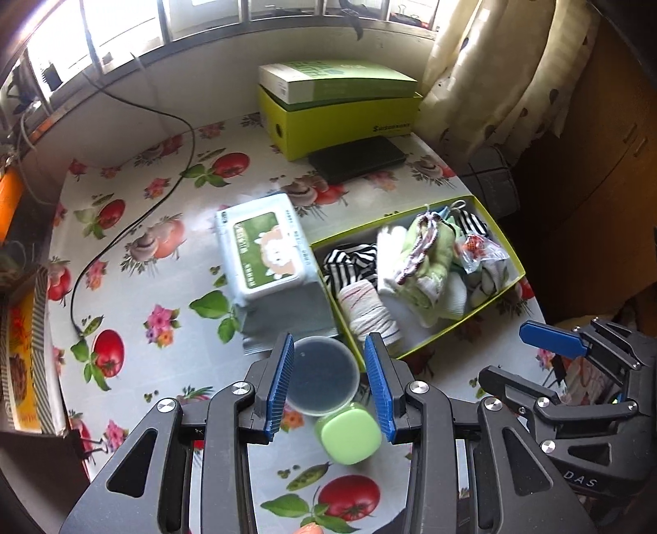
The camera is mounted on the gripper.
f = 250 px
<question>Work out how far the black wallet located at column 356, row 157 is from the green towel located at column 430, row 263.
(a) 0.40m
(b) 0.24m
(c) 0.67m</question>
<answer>(b)</answer>
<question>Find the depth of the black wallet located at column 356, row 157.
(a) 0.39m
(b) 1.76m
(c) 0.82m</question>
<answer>(a)</answer>
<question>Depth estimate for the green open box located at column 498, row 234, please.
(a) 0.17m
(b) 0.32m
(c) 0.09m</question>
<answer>(b)</answer>
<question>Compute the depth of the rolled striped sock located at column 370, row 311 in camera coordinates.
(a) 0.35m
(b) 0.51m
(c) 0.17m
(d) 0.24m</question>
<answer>(d)</answer>
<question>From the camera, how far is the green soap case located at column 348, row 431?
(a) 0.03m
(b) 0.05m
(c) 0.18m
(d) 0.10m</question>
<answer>(c)</answer>
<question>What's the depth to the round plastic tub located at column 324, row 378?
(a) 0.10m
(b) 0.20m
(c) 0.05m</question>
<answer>(b)</answer>
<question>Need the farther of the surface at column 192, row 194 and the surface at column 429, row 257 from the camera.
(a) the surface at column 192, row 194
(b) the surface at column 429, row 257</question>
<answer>(a)</answer>
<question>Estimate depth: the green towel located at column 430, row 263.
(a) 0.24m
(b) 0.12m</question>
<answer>(a)</answer>
